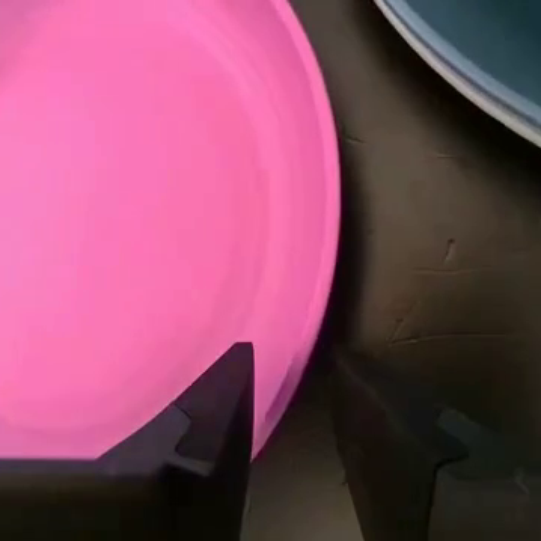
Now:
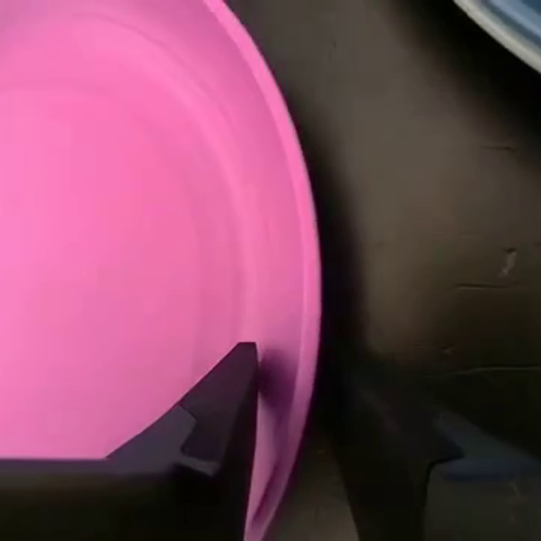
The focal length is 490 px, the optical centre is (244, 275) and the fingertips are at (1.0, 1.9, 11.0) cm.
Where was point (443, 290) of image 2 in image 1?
[403, 273]
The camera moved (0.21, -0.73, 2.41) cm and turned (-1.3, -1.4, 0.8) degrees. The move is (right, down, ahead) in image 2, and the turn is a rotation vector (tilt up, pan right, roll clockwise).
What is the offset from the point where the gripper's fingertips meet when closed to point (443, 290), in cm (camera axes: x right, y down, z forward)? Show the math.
Same point in image 1: (403, 273)
Lens distortion: small
With the camera's turn undone = (403, 273) rotated by (1.3, 1.4, -0.8) degrees = (416, 259)
Parallax in y = 259 - 290 = -31 px
Pixels from centre = 259 - 275 = -16 px
Depth = (focal length * move down - pixels from centre * move ahead) / parallax = (490 * (-0.73) - (-16) * 2.41) / (-31) = (-357.7 - (-38.56)) / (-31) = -319.14 / (-31) = 10.3 cm
Right of the camera = (x - centre x) * depth / focal length = (443 - 244) * 10.3 / 490 = 4.2 cm
Down from the camera = (y - centre y) * depth / focal length = (290 - 275) * 10.3 / 490 = 0.3 cm
Offset = (right, down, depth) - fingertips = (4.2, 0.3, 10.3) - (1.0, 1.9, 11.0) = (3.2, -1.6, -0.7) cm
Between the fingers? maybe
